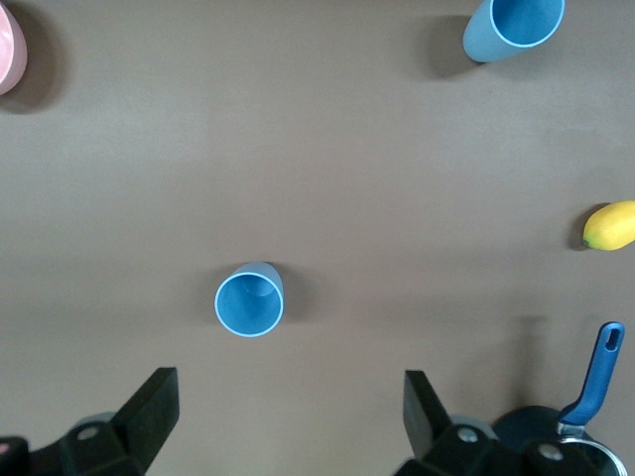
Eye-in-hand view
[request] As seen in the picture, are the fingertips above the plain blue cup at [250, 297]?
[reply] no
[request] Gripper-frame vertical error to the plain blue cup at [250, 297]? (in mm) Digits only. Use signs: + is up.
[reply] -63
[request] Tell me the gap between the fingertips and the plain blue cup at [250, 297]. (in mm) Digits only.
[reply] 377
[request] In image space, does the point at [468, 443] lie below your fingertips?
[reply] yes
